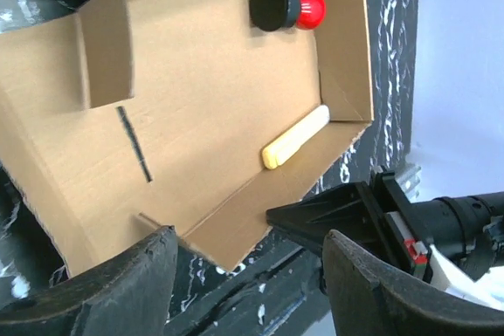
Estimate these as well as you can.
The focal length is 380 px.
Operator: When the cardboard seen at x=90, y=123 is dragged toward the photo's centre, which side of it trails, right or left?
a: left
b: right
Robot: a
Operator: Is the strip of image to the left of the cardboard seen at x=90, y=123 wider than the strip to its right?
a: no
b: yes
Robot: a
